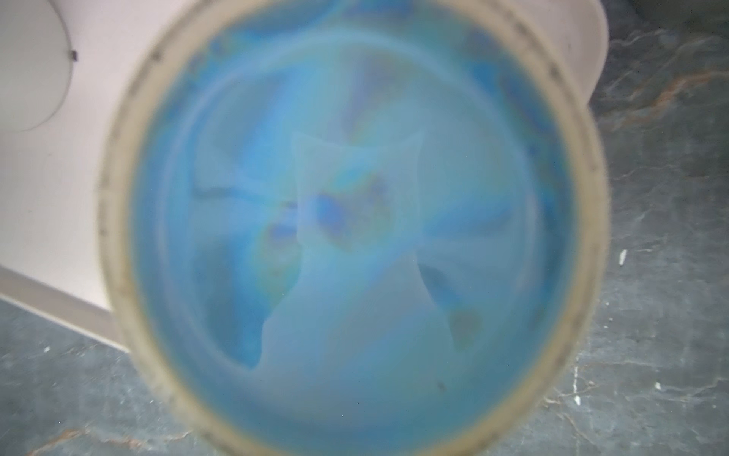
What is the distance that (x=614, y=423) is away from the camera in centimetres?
16.4

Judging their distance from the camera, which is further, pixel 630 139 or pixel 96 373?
pixel 96 373

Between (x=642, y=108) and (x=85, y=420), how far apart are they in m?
0.410

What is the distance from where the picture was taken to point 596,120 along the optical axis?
0.145m

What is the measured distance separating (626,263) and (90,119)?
33.7cm

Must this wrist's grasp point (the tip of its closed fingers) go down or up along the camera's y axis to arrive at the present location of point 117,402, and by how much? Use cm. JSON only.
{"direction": "down", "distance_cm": 6.7}

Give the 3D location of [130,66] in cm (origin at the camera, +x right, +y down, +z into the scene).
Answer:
(-13.5, -9.0, 15.2)

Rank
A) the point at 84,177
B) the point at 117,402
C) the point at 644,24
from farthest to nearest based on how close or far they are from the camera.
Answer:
the point at 117,402, the point at 84,177, the point at 644,24

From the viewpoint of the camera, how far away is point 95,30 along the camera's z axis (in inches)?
5.91

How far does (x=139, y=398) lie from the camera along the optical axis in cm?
18.0

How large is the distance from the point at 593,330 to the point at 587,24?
0.163 m

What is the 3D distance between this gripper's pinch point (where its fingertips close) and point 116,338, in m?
0.170

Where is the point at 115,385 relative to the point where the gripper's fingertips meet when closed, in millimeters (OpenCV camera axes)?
(-170, 55, 86)

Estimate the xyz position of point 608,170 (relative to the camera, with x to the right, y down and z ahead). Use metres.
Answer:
(0.147, -0.031, 0.148)

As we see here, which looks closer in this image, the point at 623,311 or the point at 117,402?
the point at 623,311

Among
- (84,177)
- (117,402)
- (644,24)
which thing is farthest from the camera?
(117,402)

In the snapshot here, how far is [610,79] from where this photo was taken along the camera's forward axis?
0.142m

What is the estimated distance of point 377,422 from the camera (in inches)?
2.48

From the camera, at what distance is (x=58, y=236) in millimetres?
166

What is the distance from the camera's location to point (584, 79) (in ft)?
0.441

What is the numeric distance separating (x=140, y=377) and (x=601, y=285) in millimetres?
310

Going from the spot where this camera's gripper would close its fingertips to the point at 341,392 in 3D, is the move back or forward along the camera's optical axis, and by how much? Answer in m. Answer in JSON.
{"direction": "back", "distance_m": 0.020}

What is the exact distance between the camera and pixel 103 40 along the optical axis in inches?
5.93

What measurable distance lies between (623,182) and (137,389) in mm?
339

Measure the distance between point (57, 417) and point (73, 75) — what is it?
0.734ft

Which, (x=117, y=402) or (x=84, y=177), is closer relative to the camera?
(x=84, y=177)

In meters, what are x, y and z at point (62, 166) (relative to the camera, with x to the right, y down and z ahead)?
(-0.186, -0.036, 0.161)
